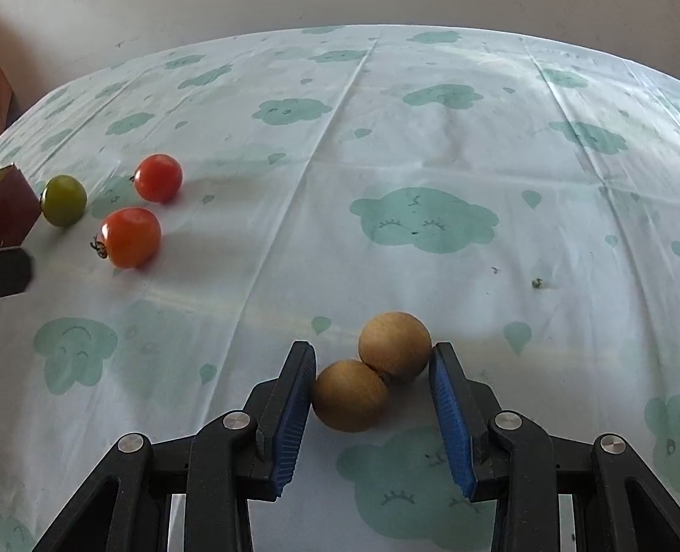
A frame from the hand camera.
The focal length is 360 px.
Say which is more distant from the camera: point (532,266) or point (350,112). point (350,112)
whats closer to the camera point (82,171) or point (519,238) point (519,238)
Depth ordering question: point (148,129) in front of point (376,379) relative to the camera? no
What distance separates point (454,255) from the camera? 15.6 cm
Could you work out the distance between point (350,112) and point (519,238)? 15.7 cm
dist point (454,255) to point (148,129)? 29.0 cm
